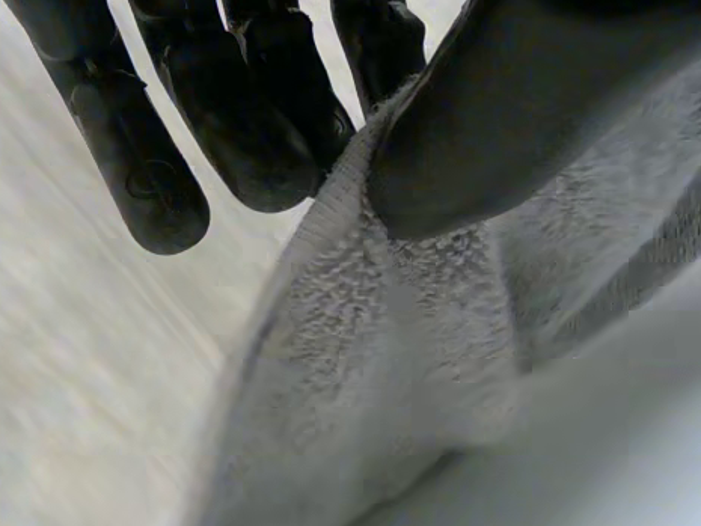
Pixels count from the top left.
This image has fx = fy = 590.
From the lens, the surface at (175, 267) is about 59.7 cm away.
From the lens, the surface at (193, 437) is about 57.4 cm away.
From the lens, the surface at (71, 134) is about 56.9 cm away.
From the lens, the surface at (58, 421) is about 51.5 cm away.
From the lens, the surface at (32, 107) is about 55.3 cm away.
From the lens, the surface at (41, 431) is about 50.6 cm away.
